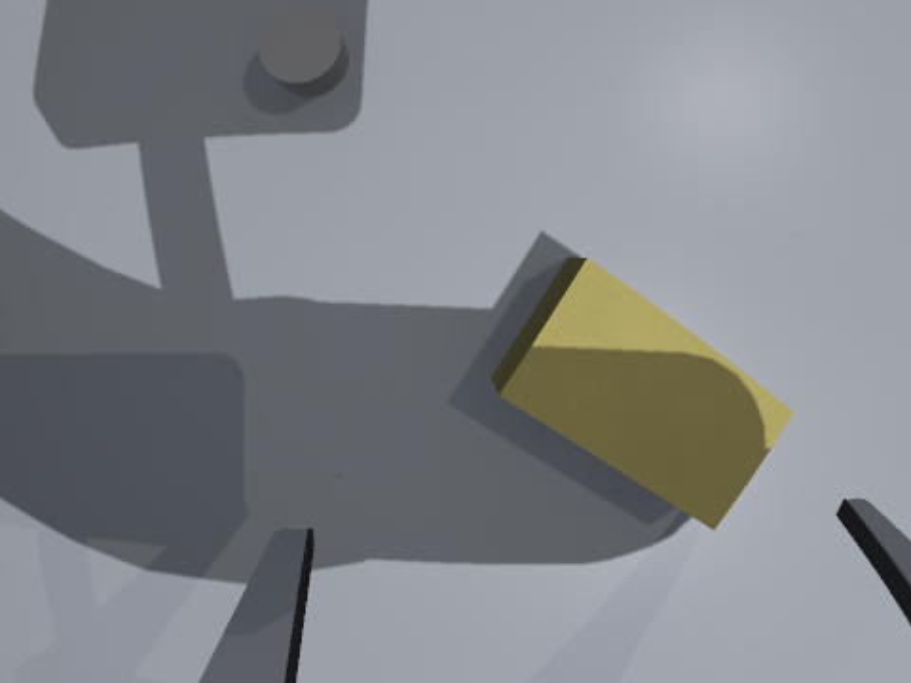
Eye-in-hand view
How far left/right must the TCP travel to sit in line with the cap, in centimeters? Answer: Left 5.6 cm.
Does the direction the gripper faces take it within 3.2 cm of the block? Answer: Yes.
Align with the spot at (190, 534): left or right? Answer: Left.
